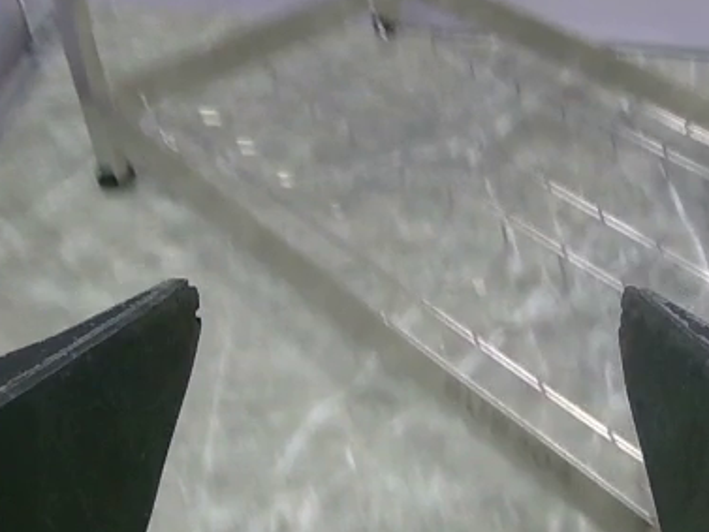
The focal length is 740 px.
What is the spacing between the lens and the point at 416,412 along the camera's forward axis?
381mm

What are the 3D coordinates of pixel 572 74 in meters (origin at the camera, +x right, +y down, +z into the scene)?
(0.178, -0.156, 0.577)

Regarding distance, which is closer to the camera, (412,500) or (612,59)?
(412,500)

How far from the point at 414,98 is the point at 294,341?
0.23 metres

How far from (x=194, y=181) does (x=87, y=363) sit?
13.66 inches

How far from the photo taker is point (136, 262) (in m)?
0.44

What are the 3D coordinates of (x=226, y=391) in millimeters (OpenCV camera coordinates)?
(-64, 63, 389)

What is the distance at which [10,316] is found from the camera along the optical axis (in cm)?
41.9

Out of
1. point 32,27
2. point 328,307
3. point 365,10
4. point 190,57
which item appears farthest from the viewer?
point 32,27

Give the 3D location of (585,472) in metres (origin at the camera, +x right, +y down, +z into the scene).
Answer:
(0.112, 0.100, 0.352)

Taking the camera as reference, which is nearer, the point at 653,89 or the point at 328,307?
the point at 328,307

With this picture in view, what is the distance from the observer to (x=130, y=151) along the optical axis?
470 mm

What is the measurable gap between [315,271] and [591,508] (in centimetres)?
19.4

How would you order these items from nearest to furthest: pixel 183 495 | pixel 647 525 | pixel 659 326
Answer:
pixel 659 326 < pixel 647 525 < pixel 183 495

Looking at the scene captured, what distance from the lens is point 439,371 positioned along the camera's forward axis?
15.49 inches

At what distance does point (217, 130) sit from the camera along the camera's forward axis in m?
0.52

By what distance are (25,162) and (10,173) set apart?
12 millimetres

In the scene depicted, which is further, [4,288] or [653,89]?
[653,89]

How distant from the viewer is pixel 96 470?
113 mm

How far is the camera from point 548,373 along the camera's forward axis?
0.40 m

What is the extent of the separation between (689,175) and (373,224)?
0.763 ft

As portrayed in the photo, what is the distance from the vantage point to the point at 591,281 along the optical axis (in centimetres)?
43.8

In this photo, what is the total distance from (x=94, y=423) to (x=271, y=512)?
0.25 m
